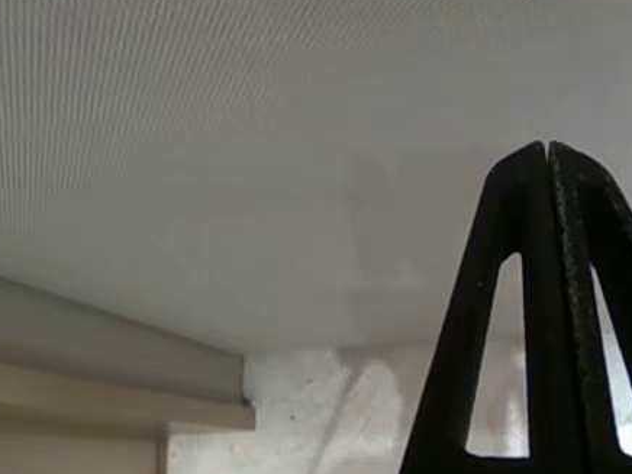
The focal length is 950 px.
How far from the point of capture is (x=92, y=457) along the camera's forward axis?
717 millimetres

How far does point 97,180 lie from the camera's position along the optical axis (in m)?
0.320

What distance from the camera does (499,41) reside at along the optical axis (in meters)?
0.204

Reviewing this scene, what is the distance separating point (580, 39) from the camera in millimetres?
201

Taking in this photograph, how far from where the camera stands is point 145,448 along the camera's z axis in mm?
799

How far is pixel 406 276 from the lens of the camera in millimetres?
480

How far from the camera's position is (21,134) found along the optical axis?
0.905ft
